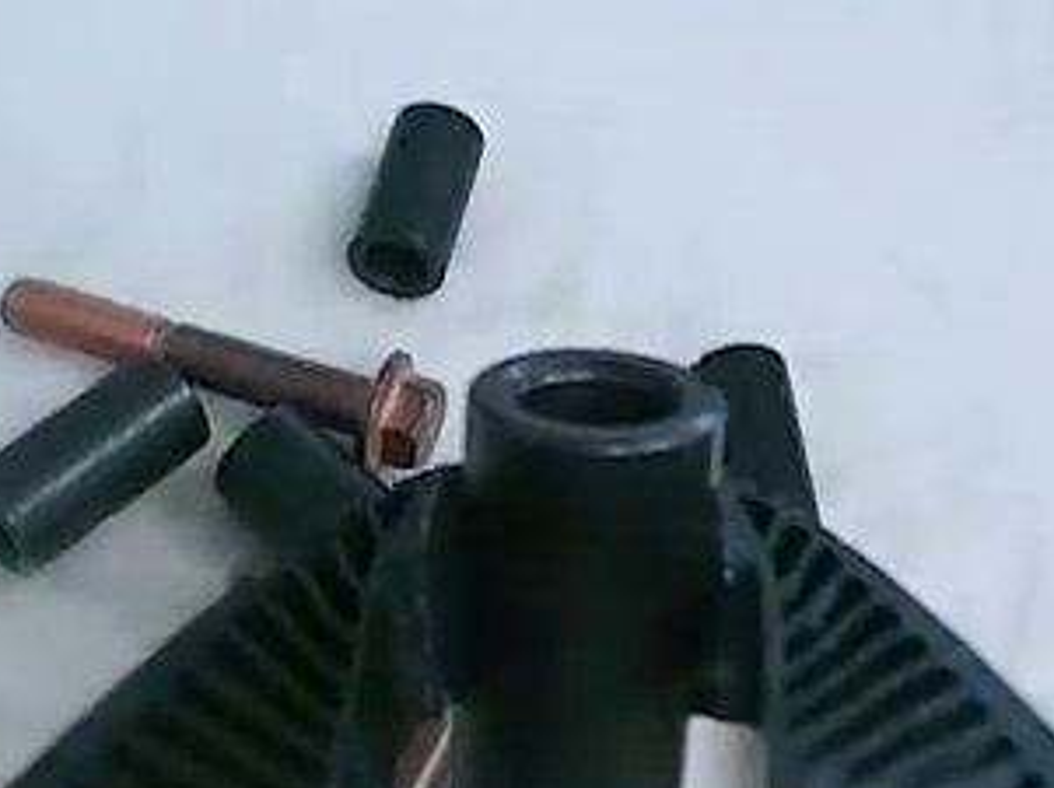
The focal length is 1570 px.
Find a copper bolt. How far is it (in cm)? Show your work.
Position in the image: (393, 411)
Edge pixels: (32, 276), (439, 429)
Span in pixels = √((439 - 32)² + (429 - 276)²) = 435 px
Physical span ≈ 7.4 cm
Depth = focal length × physical span / span in pixels = 1570 × 7.4 / 435 = 26.7 cm
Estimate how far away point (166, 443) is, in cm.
24.4
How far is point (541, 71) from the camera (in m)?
0.33
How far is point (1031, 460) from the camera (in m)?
0.29
